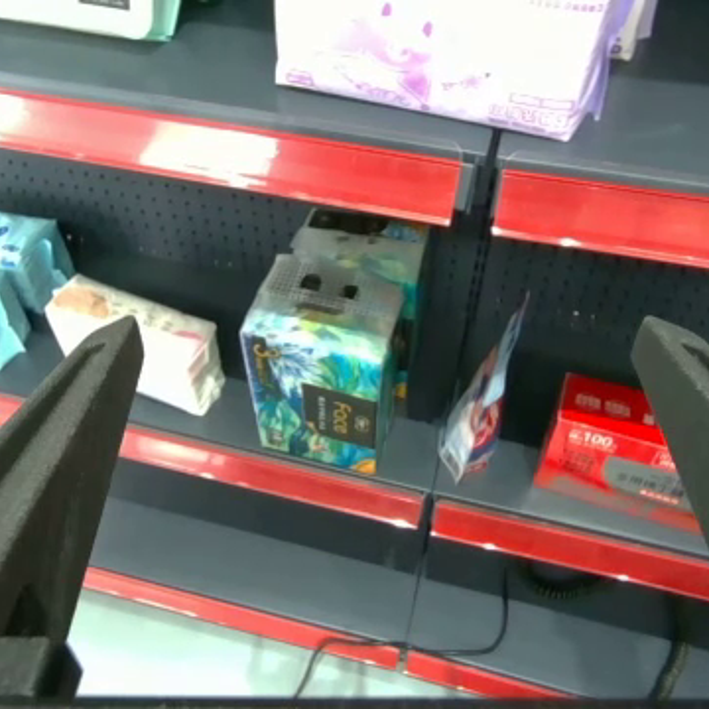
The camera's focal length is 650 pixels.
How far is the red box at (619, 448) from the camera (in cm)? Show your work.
Real span: about 10.2 cm
Edges: (612, 490), (630, 389)
Span in pixels = sqrt((630 - 612)^2 + (490 - 389)^2) = 103 px
Depth = focal length * real span / span in pixels = 650 * 10.2 / 103 = 64.4 cm
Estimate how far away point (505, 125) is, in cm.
40.1
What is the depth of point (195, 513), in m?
1.092
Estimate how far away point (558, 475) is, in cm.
65.6
